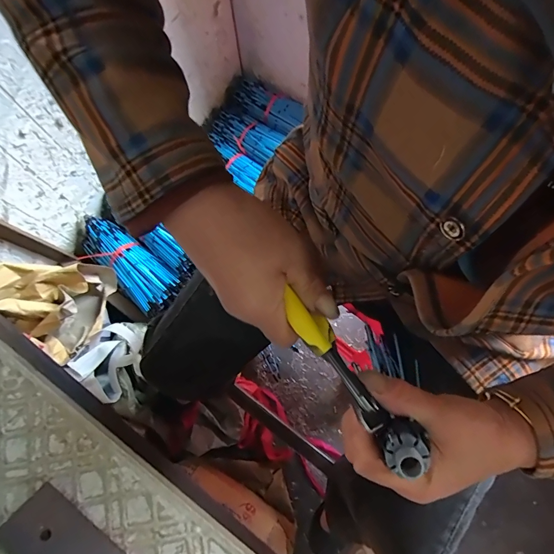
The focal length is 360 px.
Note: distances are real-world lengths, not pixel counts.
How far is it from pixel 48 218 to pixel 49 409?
2.389 ft

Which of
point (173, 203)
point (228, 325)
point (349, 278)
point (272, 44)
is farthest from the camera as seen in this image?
point (272, 44)

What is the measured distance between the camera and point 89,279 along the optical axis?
0.799 meters

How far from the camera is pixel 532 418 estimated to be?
0.239 m

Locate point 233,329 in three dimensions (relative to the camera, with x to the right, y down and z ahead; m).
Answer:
(-0.054, 0.065, 0.445)

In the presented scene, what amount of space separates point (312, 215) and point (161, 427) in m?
0.671

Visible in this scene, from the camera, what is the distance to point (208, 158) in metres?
0.198

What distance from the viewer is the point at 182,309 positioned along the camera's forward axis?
16.82 inches

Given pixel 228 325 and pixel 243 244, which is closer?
pixel 243 244

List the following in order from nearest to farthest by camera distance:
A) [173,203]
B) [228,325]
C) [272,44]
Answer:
[173,203] < [228,325] < [272,44]

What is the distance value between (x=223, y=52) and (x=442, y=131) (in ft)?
3.328

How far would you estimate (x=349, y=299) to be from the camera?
0.407 meters

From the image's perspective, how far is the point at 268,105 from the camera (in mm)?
1047

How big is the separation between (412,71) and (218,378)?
0.410 metres

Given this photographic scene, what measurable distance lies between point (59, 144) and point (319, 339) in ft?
2.523

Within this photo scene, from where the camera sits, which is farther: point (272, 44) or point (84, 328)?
point (272, 44)

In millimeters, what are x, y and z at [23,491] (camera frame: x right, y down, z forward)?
(-168, 143, 239)

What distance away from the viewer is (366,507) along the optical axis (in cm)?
43.9

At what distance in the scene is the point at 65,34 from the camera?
17.9 cm

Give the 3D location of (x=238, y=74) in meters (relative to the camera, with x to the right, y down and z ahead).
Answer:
(-0.118, -0.617, 1.094)

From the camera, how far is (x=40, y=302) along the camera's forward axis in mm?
718

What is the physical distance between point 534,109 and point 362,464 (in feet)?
0.699
